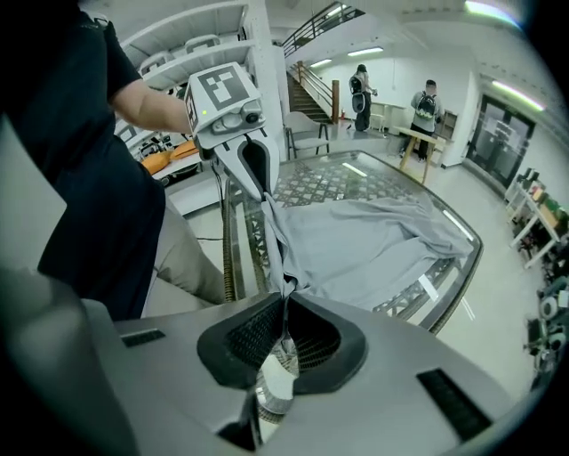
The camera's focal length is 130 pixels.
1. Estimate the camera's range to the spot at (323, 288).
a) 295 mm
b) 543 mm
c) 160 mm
c
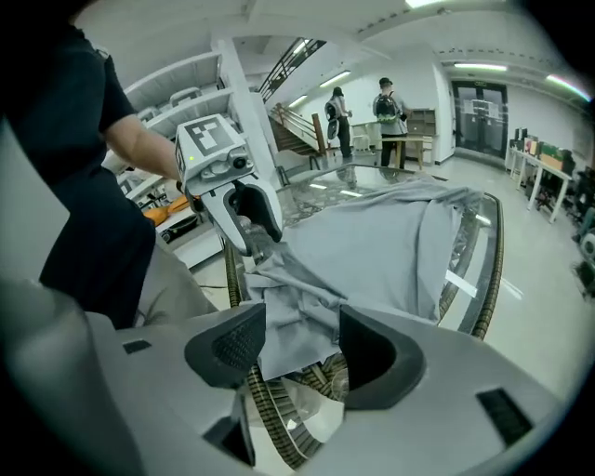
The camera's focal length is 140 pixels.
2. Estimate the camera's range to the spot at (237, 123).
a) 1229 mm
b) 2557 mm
a
